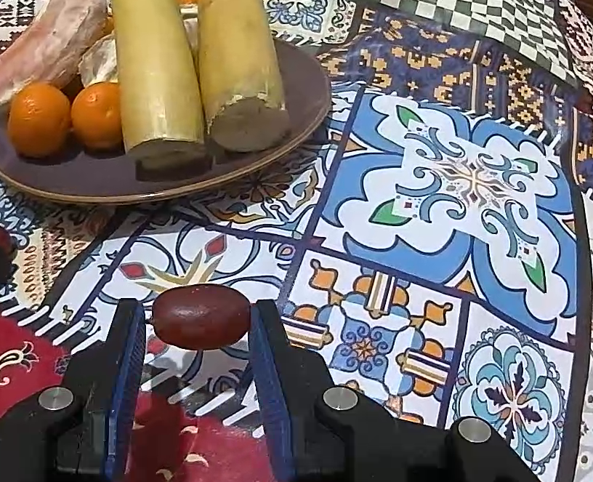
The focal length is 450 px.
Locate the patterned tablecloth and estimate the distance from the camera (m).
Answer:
[460,175], 0.207 m

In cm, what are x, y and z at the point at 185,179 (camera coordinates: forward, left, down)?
(18.7, 4.7, -2.6)

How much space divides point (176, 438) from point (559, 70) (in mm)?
356

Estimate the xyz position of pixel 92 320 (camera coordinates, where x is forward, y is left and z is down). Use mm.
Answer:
(153, 74, 31)

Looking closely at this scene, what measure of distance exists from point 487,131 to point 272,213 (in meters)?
0.141

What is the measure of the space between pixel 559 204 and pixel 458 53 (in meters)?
0.152

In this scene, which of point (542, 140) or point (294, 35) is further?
point (294, 35)

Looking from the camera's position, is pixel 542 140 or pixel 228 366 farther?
pixel 542 140

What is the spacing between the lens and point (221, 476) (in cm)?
12.2

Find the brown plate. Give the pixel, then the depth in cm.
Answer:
(75, 179), 18.7 cm

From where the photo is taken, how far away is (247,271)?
0.561ft

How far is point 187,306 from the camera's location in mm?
115

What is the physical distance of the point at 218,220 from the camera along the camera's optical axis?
18.8 centimetres

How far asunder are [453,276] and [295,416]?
4.45 inches

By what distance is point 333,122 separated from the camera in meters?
0.226

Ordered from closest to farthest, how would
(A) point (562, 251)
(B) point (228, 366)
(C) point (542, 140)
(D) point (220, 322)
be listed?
(D) point (220, 322)
(B) point (228, 366)
(A) point (562, 251)
(C) point (542, 140)

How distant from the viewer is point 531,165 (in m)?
0.229

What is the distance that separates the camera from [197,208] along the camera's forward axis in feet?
0.627

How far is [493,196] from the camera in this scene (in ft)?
0.660

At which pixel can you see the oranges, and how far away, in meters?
(40,121), 0.181 meters
